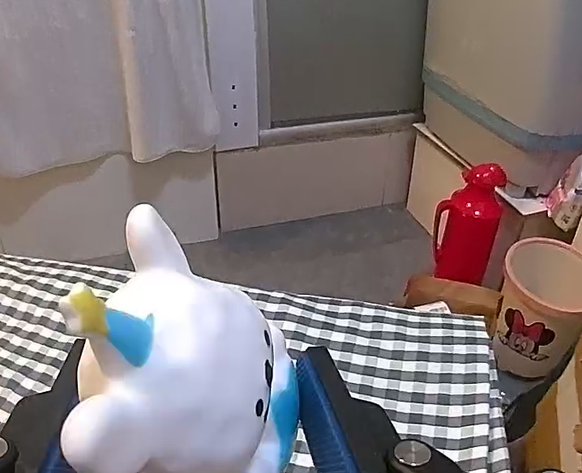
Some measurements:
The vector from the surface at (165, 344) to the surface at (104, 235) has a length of 1.282 meters.
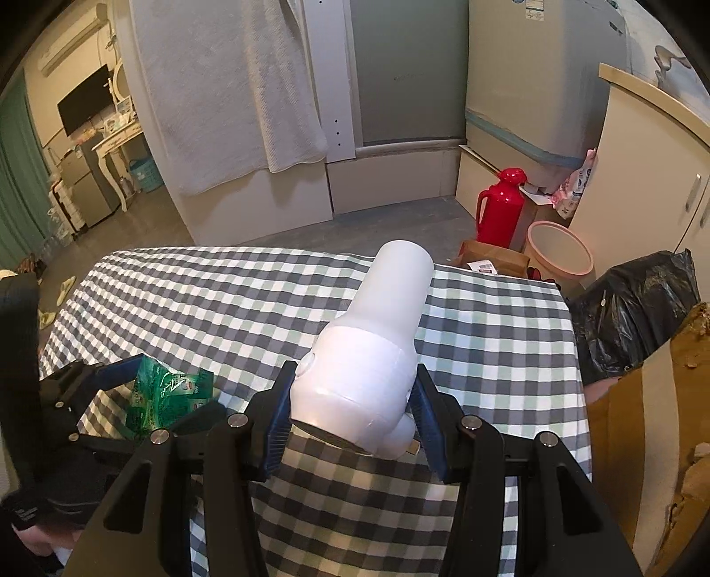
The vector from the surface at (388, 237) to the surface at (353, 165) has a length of 0.323 meters.
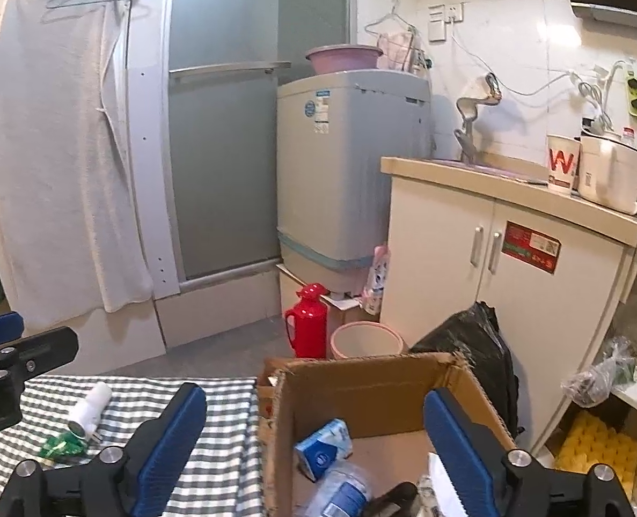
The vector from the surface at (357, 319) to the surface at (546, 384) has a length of 0.704 meters.
